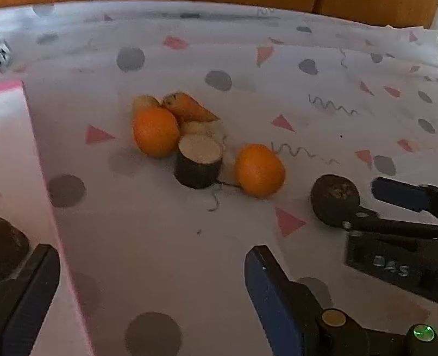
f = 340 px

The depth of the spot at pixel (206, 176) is 9.5 in.
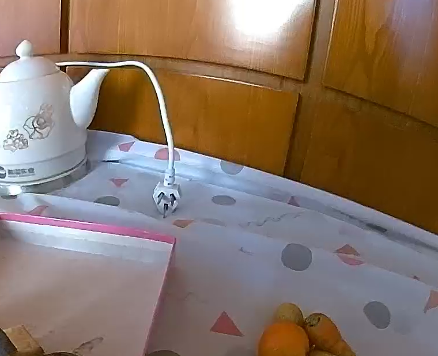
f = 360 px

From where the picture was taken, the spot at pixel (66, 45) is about 20.7 in away.
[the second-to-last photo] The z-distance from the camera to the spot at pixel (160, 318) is 6.9 in.
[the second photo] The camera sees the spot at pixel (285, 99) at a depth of 18.2 in.
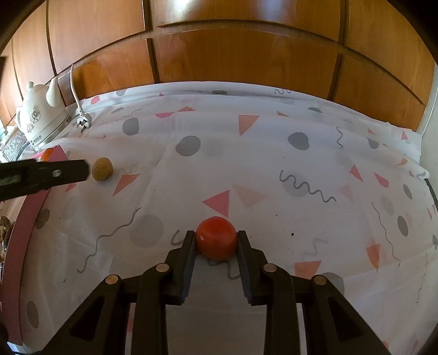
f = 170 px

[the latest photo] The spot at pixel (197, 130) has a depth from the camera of 8.2 in.
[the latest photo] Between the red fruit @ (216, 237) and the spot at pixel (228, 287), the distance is 1.4 in.
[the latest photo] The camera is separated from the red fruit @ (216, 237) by 4.0 in.
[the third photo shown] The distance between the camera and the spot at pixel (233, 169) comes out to 6.8 in.
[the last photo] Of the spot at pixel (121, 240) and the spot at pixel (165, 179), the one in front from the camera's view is the spot at pixel (121, 240).
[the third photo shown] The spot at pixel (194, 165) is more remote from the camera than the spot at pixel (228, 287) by 3.1 in.
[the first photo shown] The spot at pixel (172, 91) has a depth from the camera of 12.9 in.
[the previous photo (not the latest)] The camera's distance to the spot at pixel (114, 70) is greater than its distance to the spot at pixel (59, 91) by 4.2 in.
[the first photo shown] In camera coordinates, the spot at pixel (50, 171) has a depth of 8.9 in.
